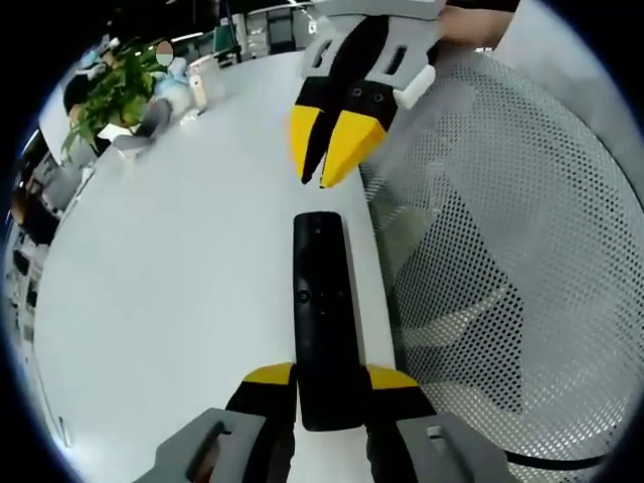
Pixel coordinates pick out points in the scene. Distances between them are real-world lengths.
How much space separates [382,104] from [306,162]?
0.055 meters

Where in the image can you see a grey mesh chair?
[504, 251]

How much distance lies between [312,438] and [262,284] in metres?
0.116

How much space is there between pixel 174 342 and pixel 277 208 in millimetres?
149

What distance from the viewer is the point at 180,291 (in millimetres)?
149

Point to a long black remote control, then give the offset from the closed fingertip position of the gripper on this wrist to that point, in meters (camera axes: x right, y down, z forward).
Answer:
(323, 302), offset (-0.003, -0.026, -0.005)

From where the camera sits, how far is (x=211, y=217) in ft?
0.603

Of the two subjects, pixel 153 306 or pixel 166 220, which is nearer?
pixel 153 306

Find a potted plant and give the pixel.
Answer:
(105,86)

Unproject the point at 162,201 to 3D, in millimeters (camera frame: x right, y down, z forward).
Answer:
(-221, -75, 203)

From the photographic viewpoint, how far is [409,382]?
7.8 cm

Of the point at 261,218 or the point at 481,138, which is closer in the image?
the point at 481,138

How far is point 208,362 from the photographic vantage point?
0.404 ft

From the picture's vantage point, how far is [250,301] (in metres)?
0.146

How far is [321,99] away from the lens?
0.095 m

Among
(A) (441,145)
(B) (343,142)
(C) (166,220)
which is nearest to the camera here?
(B) (343,142)

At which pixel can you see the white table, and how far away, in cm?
(172, 262), 16.2 cm

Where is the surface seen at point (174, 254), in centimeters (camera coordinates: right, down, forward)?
(-15.5, -0.5, 16.6)

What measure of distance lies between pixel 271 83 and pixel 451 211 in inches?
21.99

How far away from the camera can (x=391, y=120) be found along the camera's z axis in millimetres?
95

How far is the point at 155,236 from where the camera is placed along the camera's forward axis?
0.581 ft
